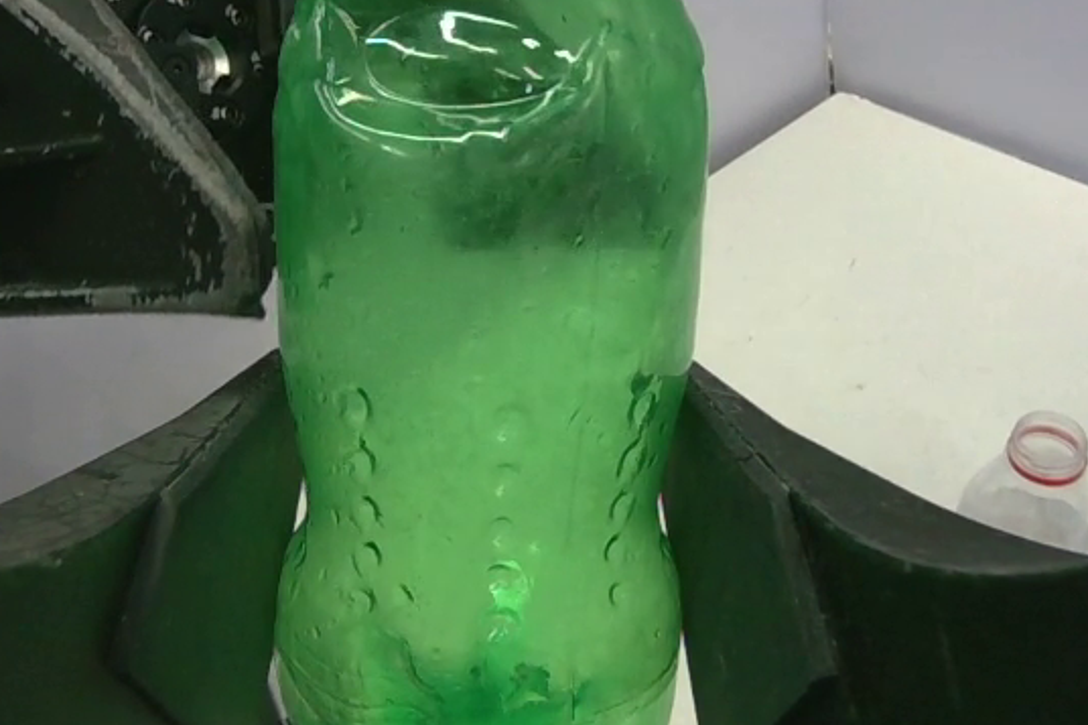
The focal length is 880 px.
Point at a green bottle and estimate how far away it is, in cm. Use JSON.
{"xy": [496, 112], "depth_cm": 10.0}
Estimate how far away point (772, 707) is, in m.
0.089
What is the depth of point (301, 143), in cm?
10.7
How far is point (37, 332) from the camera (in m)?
0.645
